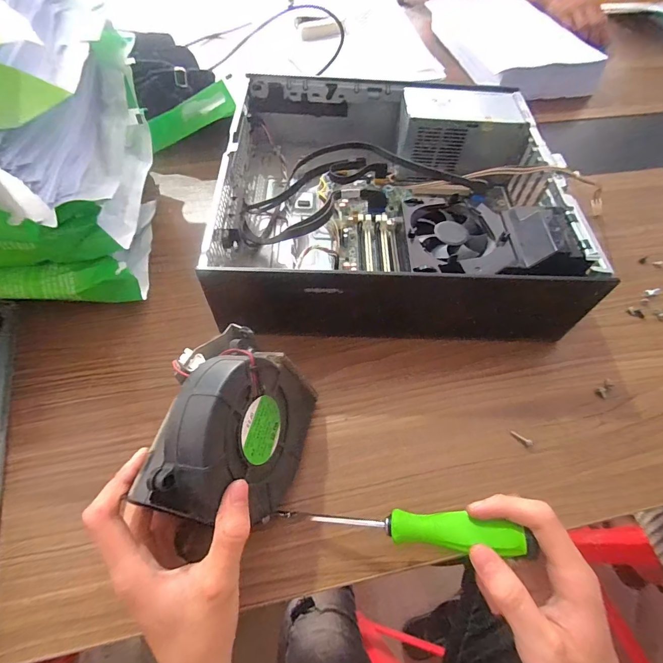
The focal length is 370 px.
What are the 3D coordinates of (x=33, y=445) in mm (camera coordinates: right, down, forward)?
(-262, 100, 330)

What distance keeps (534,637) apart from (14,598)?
354 millimetres

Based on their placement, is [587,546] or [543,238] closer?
[543,238]

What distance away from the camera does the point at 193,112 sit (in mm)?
513

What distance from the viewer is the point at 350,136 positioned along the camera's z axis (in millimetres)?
715

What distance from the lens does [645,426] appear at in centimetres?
36.9

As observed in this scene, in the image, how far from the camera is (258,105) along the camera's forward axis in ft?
1.712

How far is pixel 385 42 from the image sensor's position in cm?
67.5

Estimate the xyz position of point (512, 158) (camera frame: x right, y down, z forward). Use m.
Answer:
(0.247, -0.235, 0.510)

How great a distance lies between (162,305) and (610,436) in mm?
472

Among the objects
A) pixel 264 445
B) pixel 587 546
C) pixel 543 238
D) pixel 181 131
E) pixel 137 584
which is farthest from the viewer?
pixel 587 546

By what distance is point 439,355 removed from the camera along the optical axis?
0.390 m

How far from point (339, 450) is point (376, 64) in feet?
2.075

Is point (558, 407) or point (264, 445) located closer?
point (264, 445)

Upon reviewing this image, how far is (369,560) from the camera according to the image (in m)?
0.298

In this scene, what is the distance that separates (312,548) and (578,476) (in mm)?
247

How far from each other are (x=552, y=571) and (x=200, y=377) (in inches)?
10.04

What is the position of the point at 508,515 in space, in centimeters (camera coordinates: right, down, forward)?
(11.6, 12.0, 24.5)

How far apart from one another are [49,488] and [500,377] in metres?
0.422

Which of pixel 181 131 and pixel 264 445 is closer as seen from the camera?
pixel 264 445

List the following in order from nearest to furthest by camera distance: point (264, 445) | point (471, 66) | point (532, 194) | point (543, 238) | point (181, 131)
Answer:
point (264, 445) < point (543, 238) < point (532, 194) < point (181, 131) < point (471, 66)

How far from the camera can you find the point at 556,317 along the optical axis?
1.296ft

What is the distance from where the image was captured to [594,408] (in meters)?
0.373
